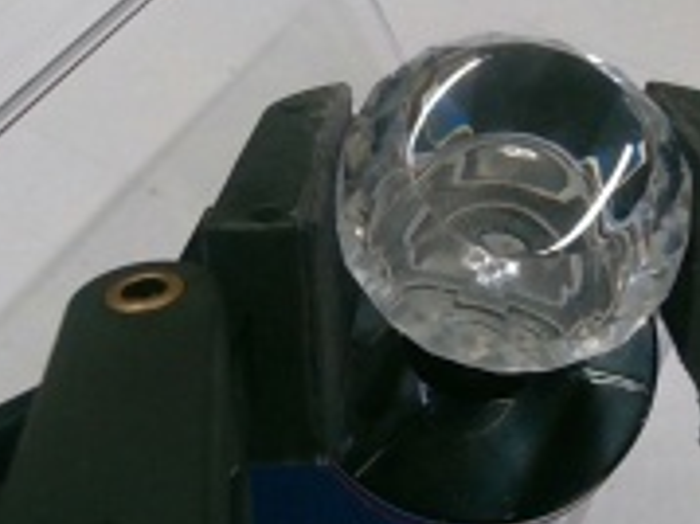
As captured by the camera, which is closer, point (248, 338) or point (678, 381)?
point (248, 338)

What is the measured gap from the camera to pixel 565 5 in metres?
0.292

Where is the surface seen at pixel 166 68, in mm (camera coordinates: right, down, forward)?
(-62, -66, 296)

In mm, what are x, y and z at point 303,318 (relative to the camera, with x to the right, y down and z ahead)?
(-4, 5, 82)

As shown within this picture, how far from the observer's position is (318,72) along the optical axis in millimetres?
287

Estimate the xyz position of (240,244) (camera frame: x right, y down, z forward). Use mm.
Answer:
(-10, -2, 79)

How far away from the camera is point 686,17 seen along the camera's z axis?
0.927 feet

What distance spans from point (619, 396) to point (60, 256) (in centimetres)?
19.4

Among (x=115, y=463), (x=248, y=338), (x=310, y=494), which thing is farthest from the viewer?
(x=310, y=494)

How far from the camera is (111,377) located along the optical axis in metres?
0.069

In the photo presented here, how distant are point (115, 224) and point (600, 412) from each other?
189 mm

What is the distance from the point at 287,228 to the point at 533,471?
4.8 centimetres

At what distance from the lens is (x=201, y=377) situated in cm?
6.8

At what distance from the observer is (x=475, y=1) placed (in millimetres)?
297

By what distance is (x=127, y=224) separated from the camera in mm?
262

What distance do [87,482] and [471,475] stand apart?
0.057 m

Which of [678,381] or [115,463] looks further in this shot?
[678,381]

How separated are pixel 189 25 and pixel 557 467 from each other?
0.243 meters

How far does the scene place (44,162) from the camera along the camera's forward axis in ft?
0.914

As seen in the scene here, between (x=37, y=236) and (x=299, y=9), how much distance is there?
0.106m

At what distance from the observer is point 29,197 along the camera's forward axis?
0.894 feet

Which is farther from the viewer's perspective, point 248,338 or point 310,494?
point 310,494

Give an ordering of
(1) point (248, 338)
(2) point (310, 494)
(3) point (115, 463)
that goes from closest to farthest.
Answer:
(3) point (115, 463)
(1) point (248, 338)
(2) point (310, 494)
